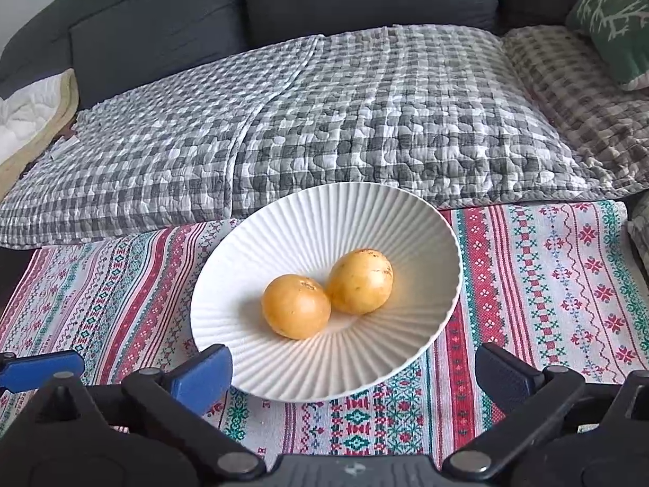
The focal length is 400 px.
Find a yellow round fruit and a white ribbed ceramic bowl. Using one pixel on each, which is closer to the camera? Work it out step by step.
Yellow round fruit: pixel (296, 306), depth ≈ 26.7 cm
White ribbed ceramic bowl: pixel (308, 229), depth ≈ 35.0 cm
Comparison: 26.7 < 35.0
Closer: yellow round fruit
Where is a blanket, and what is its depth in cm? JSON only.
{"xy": [458, 116], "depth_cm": 37.5}
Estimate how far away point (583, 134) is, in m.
0.355
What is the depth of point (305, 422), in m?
0.247
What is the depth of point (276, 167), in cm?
39.7
